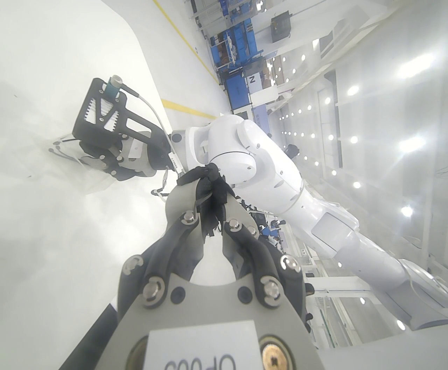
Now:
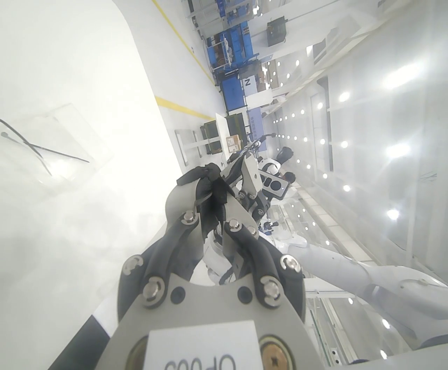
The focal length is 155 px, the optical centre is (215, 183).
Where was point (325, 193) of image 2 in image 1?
[334, 190]
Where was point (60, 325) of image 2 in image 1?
[84, 310]
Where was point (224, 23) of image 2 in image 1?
[228, 21]
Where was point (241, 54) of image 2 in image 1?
[245, 52]
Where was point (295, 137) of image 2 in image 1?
[302, 133]
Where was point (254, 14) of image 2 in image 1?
[258, 10]
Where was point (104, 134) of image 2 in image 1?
hidden
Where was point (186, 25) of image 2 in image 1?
[189, 25]
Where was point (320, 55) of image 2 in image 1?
[326, 49]
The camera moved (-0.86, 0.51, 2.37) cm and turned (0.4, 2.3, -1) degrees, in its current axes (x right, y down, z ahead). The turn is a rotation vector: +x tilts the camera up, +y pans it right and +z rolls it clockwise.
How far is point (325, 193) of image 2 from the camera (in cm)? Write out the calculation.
Match in image 1: (334, 190)
Lens distortion: small
With the camera's turn undone = (334, 190) rotated by (-0.4, -2.3, 1) degrees = (324, 193)
Shift in x = 324 - 325 = -1 px, too small to triangulate
Estimated depth ≈ 570.4 cm
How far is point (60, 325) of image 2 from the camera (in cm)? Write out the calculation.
Match in image 1: (84, 310)
Lens distortion: small
With the camera's turn undone = (84, 310) rotated by (-0.4, -2.3, 1) degrees = (70, 314)
Shift in y = 314 - 325 = -11 px
Pixels from centre = 314 - 183 = 131 px
Depth = (focal length · move down - pixels from centre · move ahead) / shift = (155 · 0.51 - 131 · 2.37) / (-11) = (79.05 - 310.47) / (-11) = -231.42 / (-11) = 21.0 cm
